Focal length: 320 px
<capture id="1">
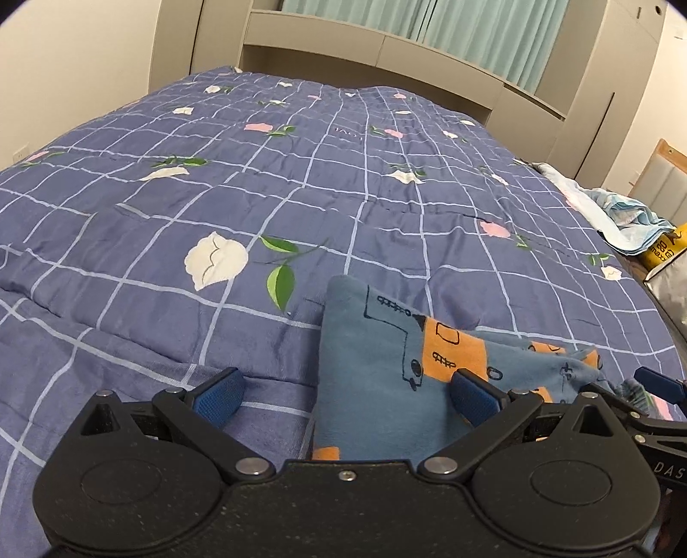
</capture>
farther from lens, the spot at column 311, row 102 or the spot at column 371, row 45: the spot at column 371, row 45
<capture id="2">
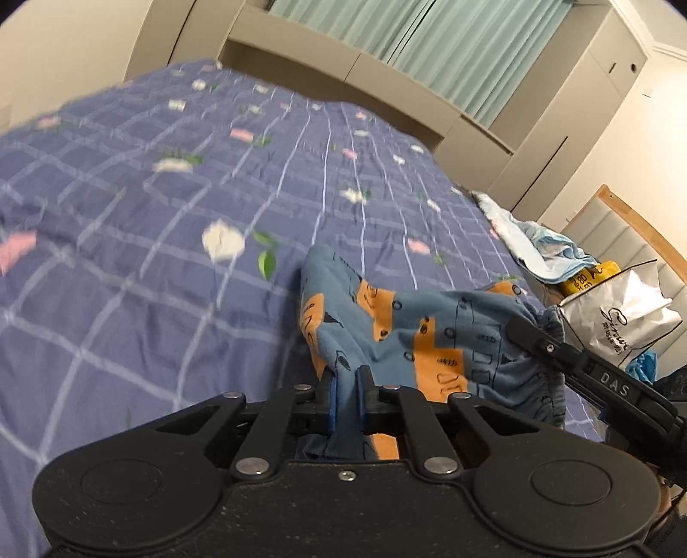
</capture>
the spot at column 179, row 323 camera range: 19.5 cm
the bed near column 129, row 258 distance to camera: 20.5 cm
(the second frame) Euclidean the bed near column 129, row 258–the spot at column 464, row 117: 194.5 cm
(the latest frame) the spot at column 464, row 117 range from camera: 160.9 cm
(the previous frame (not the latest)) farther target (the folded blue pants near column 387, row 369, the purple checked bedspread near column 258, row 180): the purple checked bedspread
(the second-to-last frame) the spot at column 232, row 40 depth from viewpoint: 115.4 cm
